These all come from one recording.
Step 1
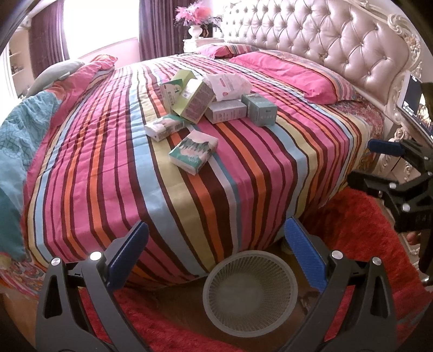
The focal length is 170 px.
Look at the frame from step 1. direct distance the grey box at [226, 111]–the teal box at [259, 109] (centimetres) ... 7.1
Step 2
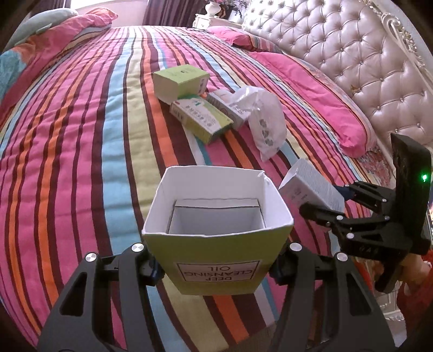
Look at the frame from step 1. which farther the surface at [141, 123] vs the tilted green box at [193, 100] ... surface at [141, 123]
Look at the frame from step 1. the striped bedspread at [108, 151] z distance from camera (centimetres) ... 28.8
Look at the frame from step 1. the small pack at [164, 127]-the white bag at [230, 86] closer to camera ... small pack
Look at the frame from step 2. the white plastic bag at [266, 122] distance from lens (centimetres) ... 22.0
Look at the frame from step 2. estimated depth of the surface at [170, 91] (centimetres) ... 22.9
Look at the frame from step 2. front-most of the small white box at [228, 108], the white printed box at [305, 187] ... white printed box
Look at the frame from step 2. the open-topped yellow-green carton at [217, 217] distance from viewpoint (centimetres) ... 9.6
